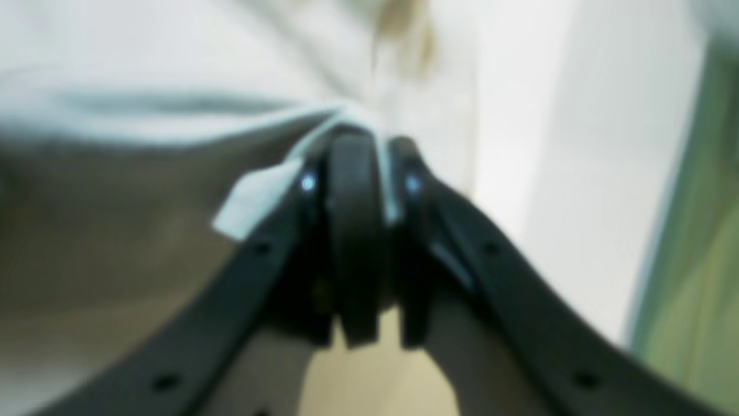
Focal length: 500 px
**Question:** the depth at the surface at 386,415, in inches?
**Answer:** Roughly 9.9in from the viewpoint.

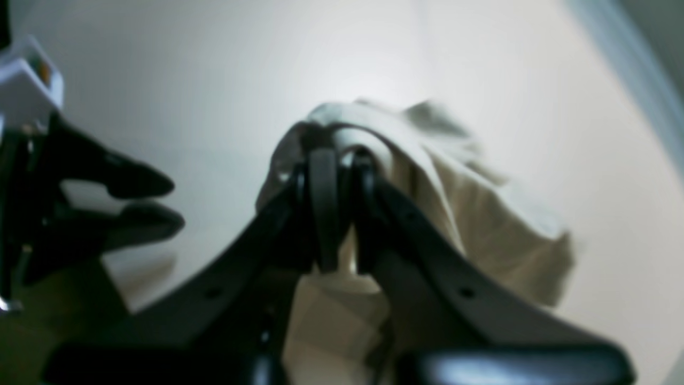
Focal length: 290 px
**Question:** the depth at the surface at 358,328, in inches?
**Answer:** Roughly 11.3in from the viewpoint.

